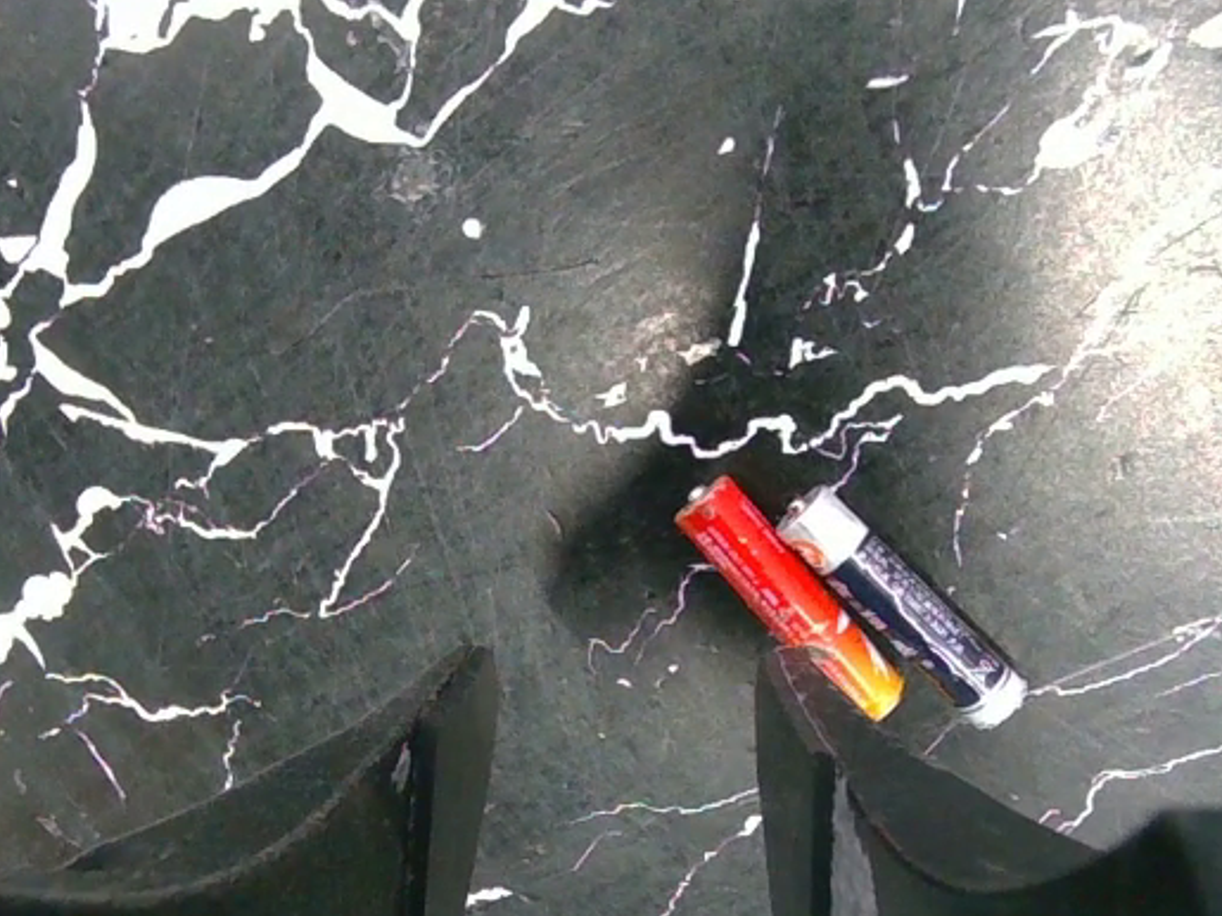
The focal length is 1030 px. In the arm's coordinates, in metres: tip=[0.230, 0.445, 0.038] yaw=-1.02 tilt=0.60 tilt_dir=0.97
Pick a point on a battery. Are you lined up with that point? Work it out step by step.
Battery: at (724, 523)
Going straight down, the gripper lands at: (654, 617)
Offset right in the image ≈ 0.013 m
Offset up in the image ≈ 0.020 m
Image right, in the arm's axes = (cos(yaw), sin(yaw)) = (cos(-1.02), sin(-1.02)) = (0.523, -0.852)
Image up, in the arm's axes = (-sin(yaw), cos(yaw)) = (0.852, 0.523)
Move = offset right × image right + offset up × image up = 0.013 × (0.523, -0.852) + 0.020 × (0.852, 0.523) = (0.024, -0.001) m
Goal = tip + move = (0.230, 0.445) + (0.024, -0.001) = (0.254, 0.444) m
Distance to move = √(0.024² + (-0.001)²) = 0.024 m
Lined up (within 0.02 m)? 0.024 ≥ 0.02, so no
